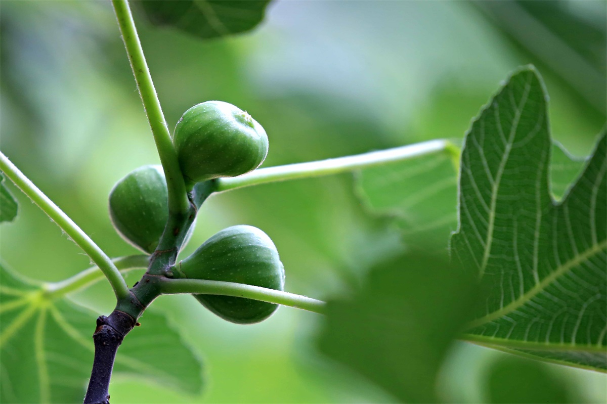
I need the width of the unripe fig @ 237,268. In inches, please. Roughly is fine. About 1 inch across.
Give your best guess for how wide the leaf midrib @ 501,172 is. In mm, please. Somewhere near 2 millimetres.
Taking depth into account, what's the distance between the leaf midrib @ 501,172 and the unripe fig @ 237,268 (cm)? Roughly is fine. Close to 9 centimetres.
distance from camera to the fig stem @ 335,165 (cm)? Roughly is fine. The camera is 34 centimetres from the fig stem @ 335,165.
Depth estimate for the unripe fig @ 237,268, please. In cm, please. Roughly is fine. 30 centimetres, roughly.
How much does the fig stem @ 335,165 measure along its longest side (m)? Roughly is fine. It's about 0.08 metres long.
